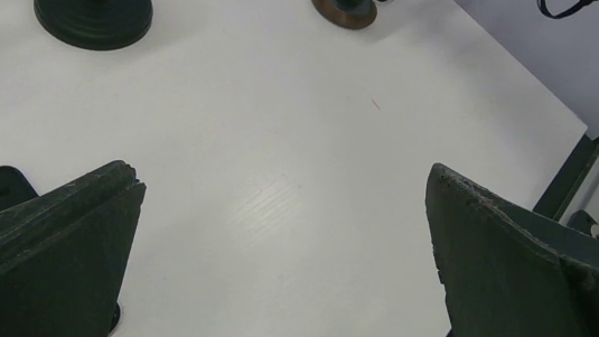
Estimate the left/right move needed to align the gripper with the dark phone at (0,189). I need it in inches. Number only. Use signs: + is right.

-8.4

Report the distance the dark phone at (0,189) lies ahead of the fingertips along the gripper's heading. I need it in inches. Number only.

3.9

